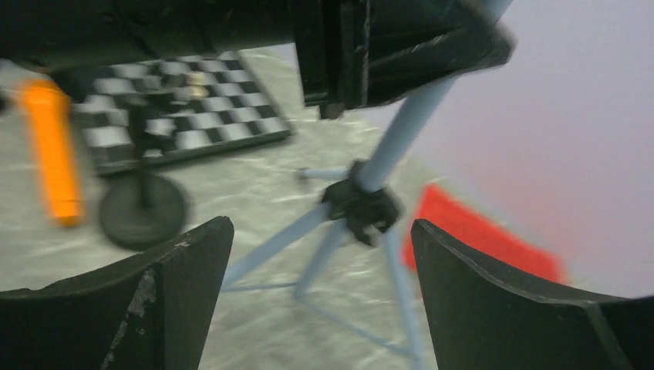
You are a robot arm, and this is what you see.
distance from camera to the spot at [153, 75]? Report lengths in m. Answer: I'd say 0.585 meters.
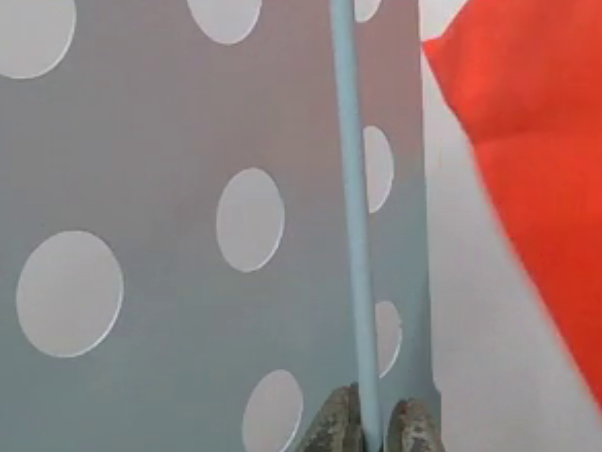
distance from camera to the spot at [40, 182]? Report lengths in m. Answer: I'd say 0.140 meters.
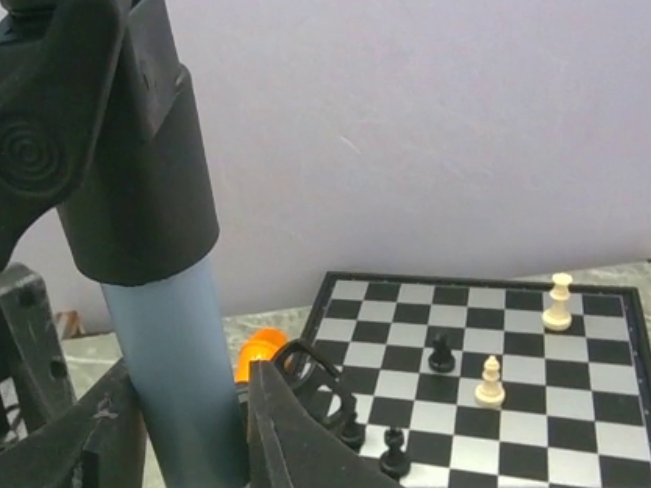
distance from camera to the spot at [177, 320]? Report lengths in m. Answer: I'd say 0.114 meters.
